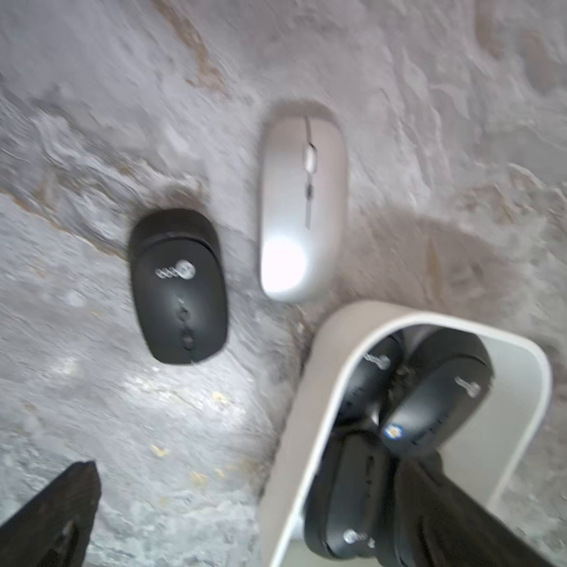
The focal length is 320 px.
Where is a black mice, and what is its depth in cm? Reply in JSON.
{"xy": [175, 251], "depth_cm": 18.2}
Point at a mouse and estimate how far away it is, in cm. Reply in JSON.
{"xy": [304, 150], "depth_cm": 18.9}
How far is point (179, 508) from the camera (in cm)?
26.8
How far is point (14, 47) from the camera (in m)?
0.166
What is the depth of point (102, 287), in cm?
20.8
